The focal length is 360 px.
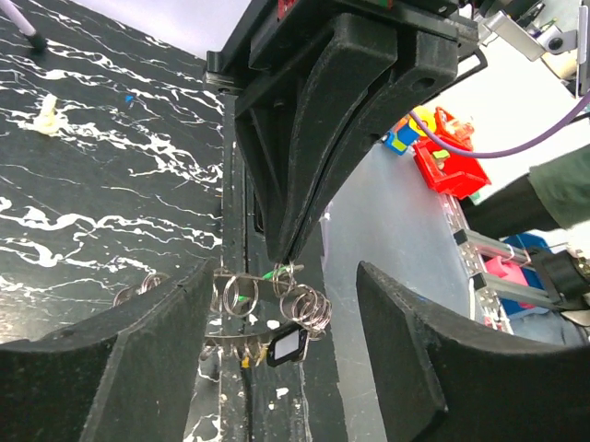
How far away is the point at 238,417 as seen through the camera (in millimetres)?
366

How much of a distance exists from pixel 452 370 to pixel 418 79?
0.10 metres

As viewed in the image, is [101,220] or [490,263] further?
[490,263]

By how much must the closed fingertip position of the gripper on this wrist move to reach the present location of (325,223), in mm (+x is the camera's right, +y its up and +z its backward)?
(63, 19, -441)

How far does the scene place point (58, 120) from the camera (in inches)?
16.86

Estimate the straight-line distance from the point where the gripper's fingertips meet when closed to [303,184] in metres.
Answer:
0.04

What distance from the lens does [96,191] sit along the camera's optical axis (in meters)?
0.41

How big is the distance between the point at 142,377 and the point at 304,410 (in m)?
0.37

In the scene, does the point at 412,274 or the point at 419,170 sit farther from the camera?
the point at 419,170

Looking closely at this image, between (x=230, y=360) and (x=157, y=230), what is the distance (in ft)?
0.56

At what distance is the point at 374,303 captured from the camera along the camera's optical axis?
0.375ft

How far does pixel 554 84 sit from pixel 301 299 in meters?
2.75

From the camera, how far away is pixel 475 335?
0.237 feet

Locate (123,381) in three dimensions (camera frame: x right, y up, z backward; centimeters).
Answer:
(-3.1, -3.0, -6.7)

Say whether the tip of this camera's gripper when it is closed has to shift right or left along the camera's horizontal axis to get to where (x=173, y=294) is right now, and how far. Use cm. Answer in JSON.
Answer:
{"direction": "left", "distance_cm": 3.0}

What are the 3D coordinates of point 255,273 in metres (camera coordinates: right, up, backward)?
(-0.042, -0.064, -0.467)

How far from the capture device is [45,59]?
1.527 ft

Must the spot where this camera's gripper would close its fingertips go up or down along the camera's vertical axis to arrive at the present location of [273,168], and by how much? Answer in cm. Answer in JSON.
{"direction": "up", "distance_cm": 4.4}

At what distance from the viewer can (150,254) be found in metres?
0.40

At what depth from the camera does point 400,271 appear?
63.1 cm

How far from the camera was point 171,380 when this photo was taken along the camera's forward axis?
0.10m

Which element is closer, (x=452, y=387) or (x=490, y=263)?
(x=452, y=387)

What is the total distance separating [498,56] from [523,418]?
2914 mm

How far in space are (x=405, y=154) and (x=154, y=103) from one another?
1.981 ft

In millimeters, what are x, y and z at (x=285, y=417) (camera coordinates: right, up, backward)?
(-3, -209, -386)

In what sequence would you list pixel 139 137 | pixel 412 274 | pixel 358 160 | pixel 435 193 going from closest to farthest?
pixel 358 160
pixel 139 137
pixel 412 274
pixel 435 193

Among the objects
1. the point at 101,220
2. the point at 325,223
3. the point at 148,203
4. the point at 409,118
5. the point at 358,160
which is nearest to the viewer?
the point at 358,160
